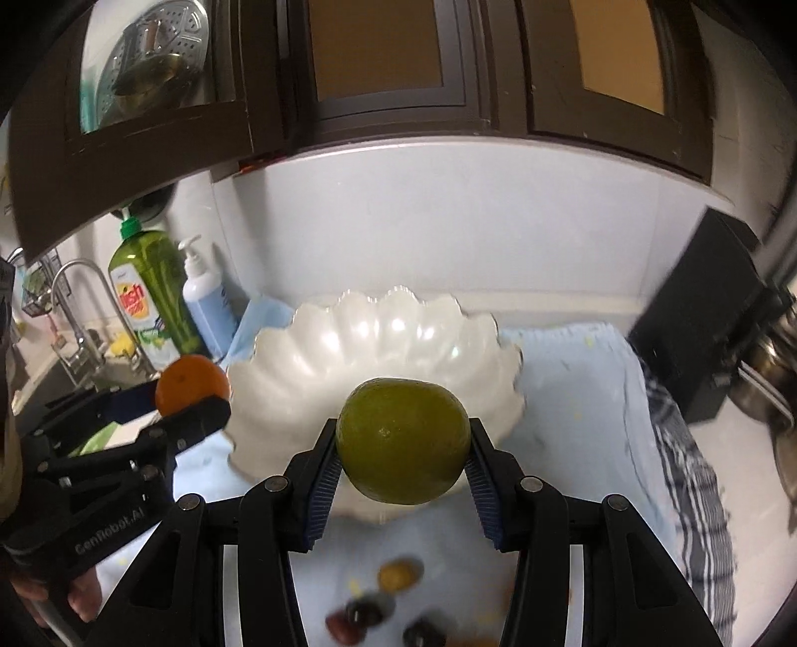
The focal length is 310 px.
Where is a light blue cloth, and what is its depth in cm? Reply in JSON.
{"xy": [573, 413], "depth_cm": 27.6}
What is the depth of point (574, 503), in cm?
7.0
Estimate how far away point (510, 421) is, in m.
0.211
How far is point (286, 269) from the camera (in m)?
0.385
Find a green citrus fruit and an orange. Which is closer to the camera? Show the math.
Green citrus fruit: pixel (404, 441), depth: about 8.7 cm
Orange: pixel (192, 383), depth: about 12.9 cm
Compare the depths: 8.7 < 12.9
Answer: green citrus fruit
